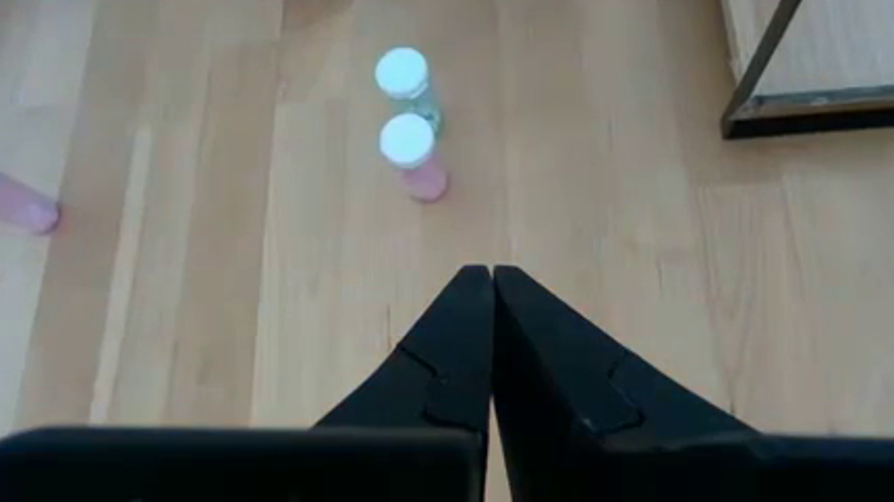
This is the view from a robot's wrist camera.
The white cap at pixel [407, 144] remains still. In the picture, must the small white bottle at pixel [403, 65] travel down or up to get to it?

Down.

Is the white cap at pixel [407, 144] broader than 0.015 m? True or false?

True.

